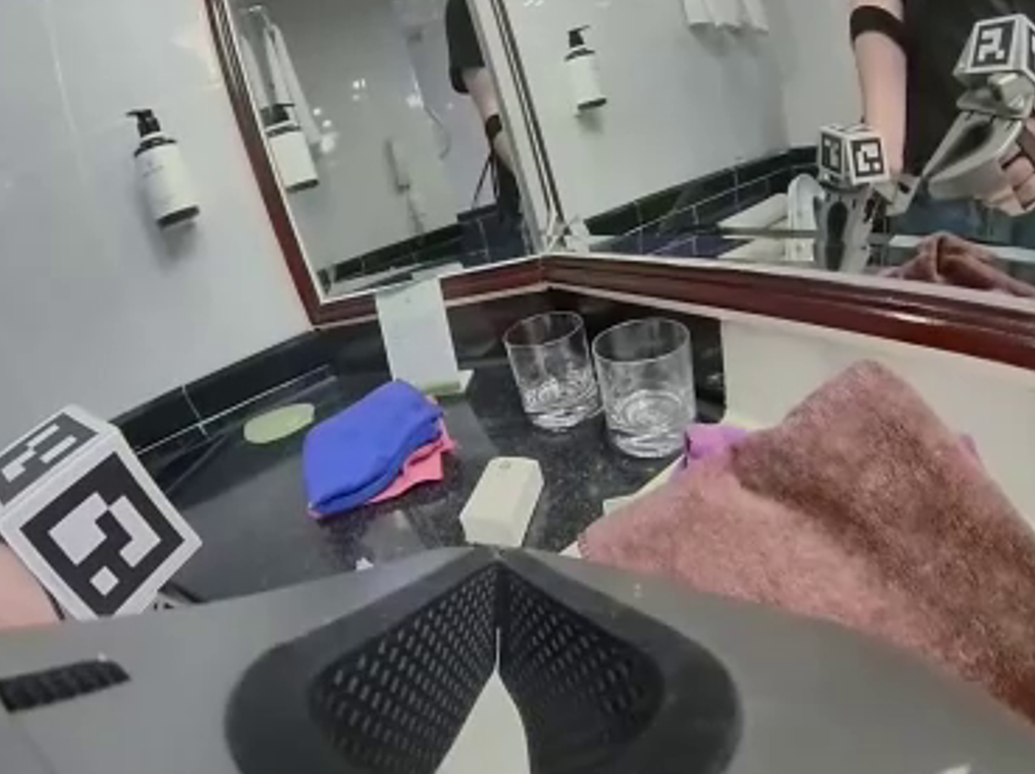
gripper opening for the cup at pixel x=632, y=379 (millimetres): 72
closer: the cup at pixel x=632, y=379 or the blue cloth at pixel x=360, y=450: cup
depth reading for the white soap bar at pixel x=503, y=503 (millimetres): 288
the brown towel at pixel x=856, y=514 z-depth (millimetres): 118
